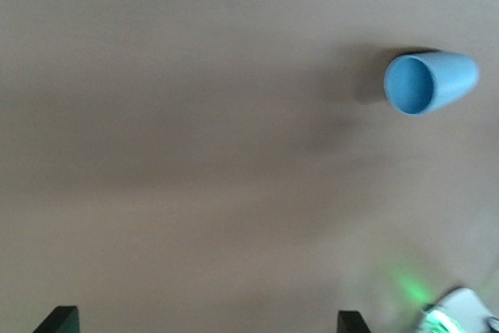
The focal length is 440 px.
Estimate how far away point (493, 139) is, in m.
0.784
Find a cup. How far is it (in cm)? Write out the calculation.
Pixel: (425, 80)
Edges: (384, 87), (477, 78)
Apparent size = √((477 - 384)² + (87 - 78)²) = 93 px
Actual size ≈ 12.5 cm
Depth = focal length × actual size / apparent size = 440 × 12.5 / 93 = 59.1 cm
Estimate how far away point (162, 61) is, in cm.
44.3
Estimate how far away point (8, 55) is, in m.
0.380
